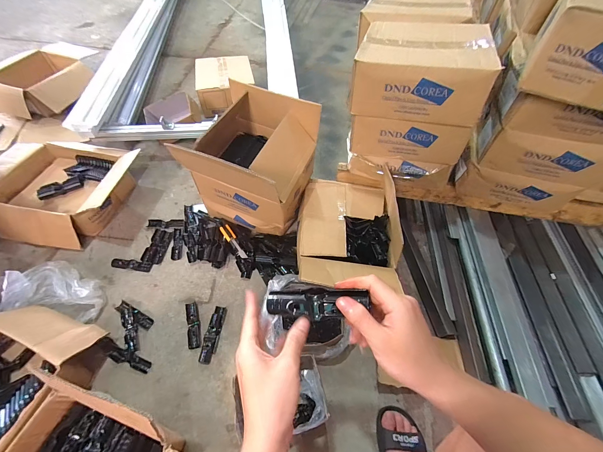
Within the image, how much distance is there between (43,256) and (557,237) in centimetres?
177.0

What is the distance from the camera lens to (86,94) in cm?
111.8

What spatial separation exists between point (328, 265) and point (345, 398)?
34.4cm

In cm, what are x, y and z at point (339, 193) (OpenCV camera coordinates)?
(13.1, -11.2, 92.5)

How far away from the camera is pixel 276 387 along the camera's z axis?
0.277 meters

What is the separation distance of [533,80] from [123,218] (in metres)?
1.252

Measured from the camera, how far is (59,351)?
0.642m

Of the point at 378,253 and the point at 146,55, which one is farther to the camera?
the point at 146,55

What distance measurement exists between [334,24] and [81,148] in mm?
1878

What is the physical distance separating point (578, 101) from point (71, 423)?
1.272m

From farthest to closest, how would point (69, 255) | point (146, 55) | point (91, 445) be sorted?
1. point (146, 55)
2. point (69, 255)
3. point (91, 445)

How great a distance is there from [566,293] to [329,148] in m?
0.979

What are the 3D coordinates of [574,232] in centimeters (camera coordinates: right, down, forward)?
(92.2, 2.3, 91.5)

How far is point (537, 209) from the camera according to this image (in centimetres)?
85.6

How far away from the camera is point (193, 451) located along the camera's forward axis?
25.28 inches

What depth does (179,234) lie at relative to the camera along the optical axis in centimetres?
96.6

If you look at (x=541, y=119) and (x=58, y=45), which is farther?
(x=58, y=45)

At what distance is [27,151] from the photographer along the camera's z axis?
1.040 m

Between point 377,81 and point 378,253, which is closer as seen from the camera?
point 377,81

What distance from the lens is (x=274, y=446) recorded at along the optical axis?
25.5 centimetres

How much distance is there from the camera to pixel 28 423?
1.827ft

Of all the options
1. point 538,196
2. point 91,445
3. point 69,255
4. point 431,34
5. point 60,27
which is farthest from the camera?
point 60,27

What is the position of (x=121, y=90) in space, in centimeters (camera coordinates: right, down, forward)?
(-80.2, -60.5, 120.6)
